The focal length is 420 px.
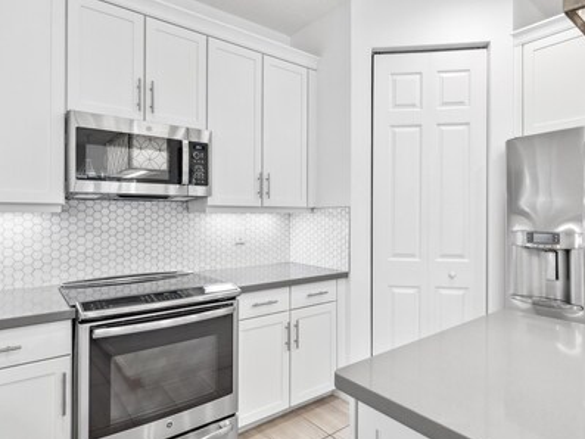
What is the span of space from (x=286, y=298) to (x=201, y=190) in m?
0.85

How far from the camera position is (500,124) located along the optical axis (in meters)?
2.64

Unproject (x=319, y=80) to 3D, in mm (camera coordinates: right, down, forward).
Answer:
(195, -1041, 3126)

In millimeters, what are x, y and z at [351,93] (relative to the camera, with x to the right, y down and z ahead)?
(396, -854, 2838)

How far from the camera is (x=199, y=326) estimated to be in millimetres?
2096

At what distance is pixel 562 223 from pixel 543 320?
87 centimetres

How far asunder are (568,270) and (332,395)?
174 centimetres

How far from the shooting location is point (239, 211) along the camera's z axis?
9.01ft

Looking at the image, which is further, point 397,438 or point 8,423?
point 8,423

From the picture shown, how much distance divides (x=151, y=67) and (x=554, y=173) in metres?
2.22

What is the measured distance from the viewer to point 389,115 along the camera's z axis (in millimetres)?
2849

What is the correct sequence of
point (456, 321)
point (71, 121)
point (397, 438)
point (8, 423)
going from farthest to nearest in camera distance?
point (456, 321), point (71, 121), point (8, 423), point (397, 438)

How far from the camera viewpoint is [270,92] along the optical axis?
9.40 ft

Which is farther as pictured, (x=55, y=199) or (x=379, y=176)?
(x=379, y=176)

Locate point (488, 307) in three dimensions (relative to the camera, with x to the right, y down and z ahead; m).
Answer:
(1.24, 0.56, 2.67)

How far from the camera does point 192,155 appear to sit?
2388 millimetres

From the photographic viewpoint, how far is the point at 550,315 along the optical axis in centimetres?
217

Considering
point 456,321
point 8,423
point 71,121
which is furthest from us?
point 456,321

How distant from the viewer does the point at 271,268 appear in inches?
121

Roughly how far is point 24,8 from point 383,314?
104 inches

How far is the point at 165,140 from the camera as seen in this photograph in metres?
2.29

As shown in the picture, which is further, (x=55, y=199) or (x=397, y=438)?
(x=55, y=199)

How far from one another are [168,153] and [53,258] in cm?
85
